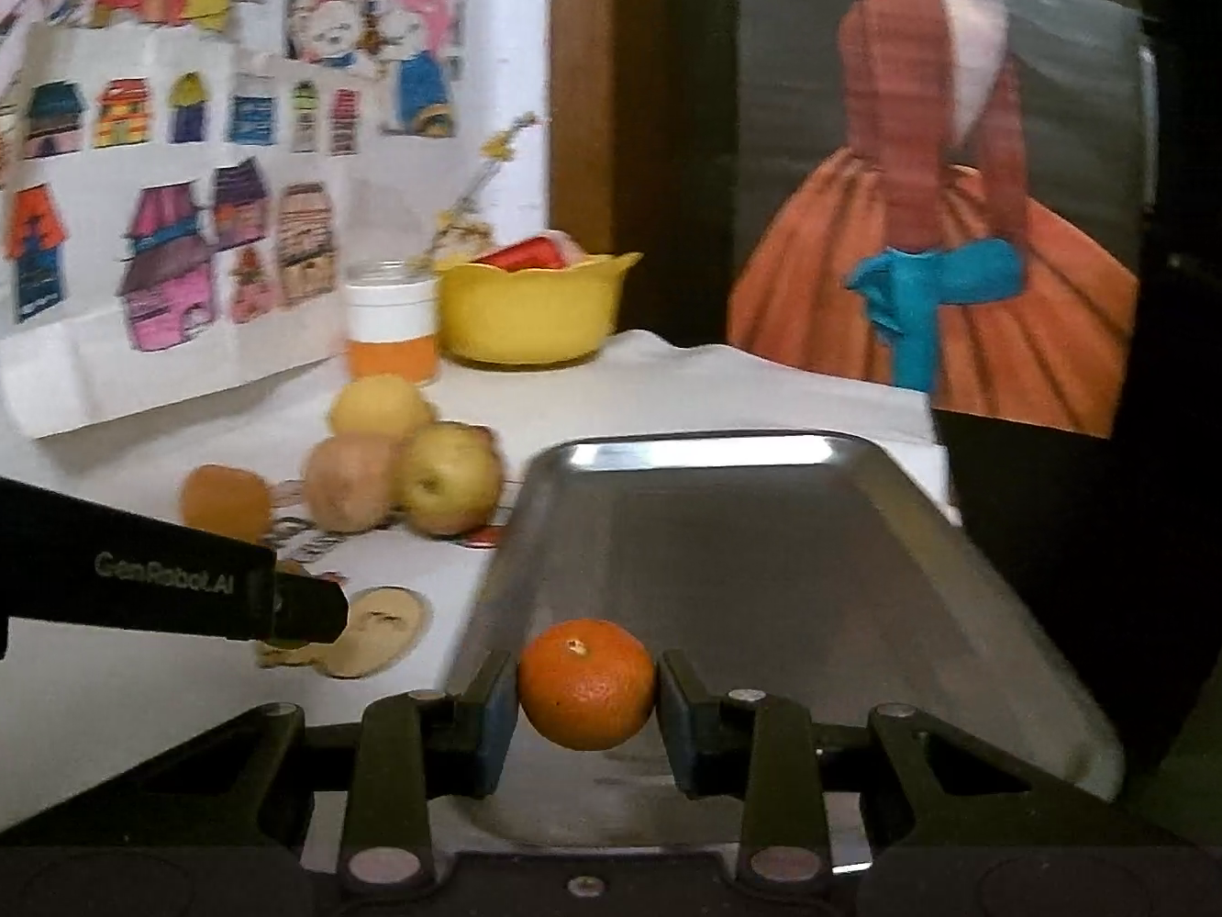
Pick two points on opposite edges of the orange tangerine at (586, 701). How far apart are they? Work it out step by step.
Real size ≈ 2.7 cm
Opposite edges: (586, 619), (586, 751)
Size in pixels = 751 − 619 = 132 px
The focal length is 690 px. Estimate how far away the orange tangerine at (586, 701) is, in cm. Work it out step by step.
Depth = focal length × real size ÷ size in pixels = 690 × 2.7 ÷ 132 = 14.1 cm
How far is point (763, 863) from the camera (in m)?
0.056
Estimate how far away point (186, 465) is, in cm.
40.2
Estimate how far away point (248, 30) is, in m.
0.380
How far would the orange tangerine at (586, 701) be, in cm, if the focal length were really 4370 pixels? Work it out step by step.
Depth = focal length × real size ÷ size in pixels = 4370 × 2.7 ÷ 132 = 89.4 cm
